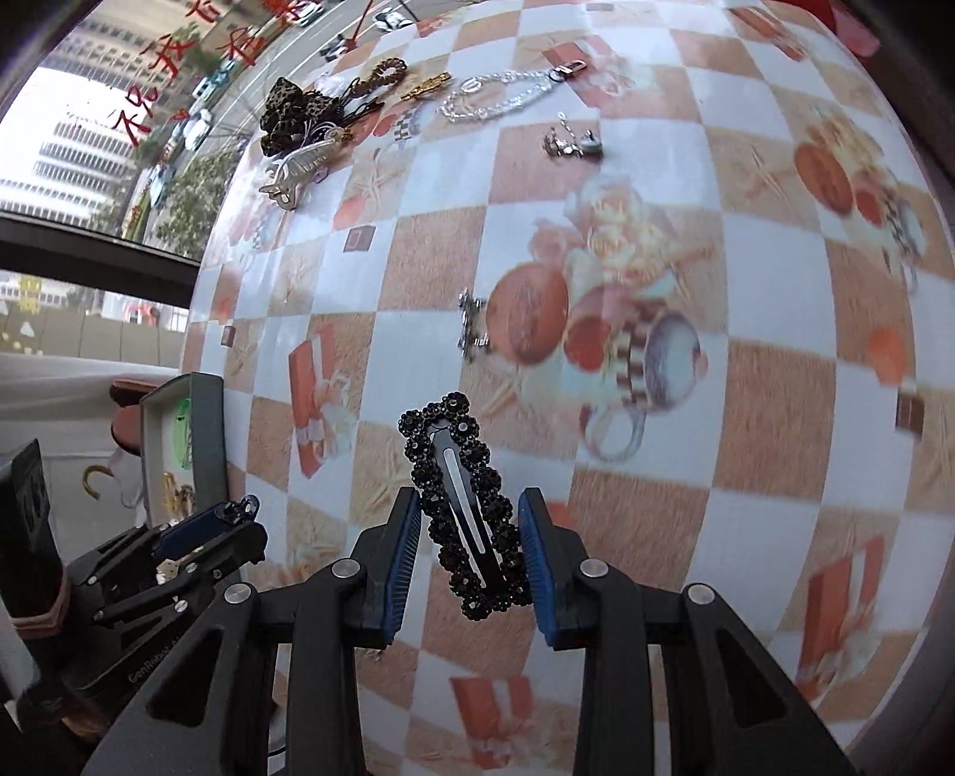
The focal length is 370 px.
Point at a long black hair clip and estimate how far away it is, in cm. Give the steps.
Position in the image: (452, 475)
Edge pixels: (430, 517), (501, 495)
Size in the image = sqrt((501 - 430)**2 + (517 - 495)**2) = 74 px
Physical size ~ 2.5 cm
Distance = focal length * physical size / size in the image = 370 * 2.5 / 74 = 12.5 cm
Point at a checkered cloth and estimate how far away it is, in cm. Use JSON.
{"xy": [754, 489], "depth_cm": 12.2}
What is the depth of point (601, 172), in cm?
15.9
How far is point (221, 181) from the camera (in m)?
3.204
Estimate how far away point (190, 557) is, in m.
0.130
